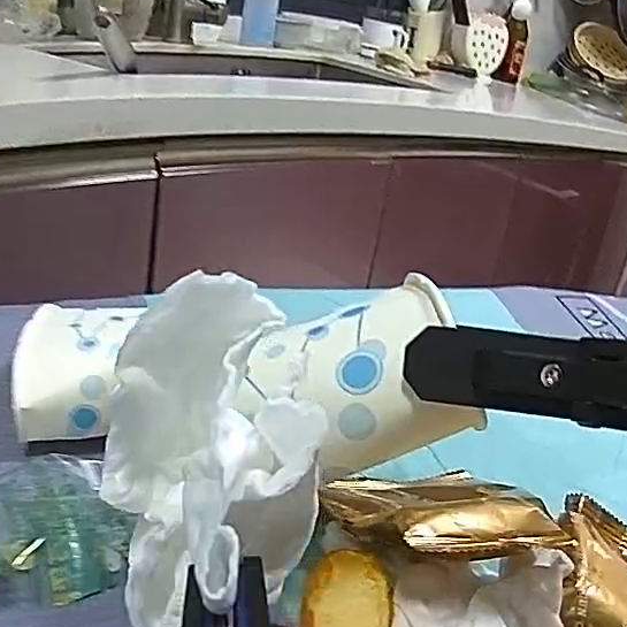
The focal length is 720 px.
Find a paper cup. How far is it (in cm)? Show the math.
Pixel: (342, 360)
Edge pixels: (328, 315), (380, 462)
Size in pixels = √((380 - 328)² + (462 - 315)²) = 156 px
Physical size ≈ 4.3 cm
Distance = focal length × physical size / size in pixels = 720 × 4.3 / 156 = 19.8 cm
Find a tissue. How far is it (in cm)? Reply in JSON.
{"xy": [221, 484], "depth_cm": 12.4}
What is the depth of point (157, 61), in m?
1.008
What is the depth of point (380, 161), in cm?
81.6
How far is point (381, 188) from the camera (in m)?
0.843
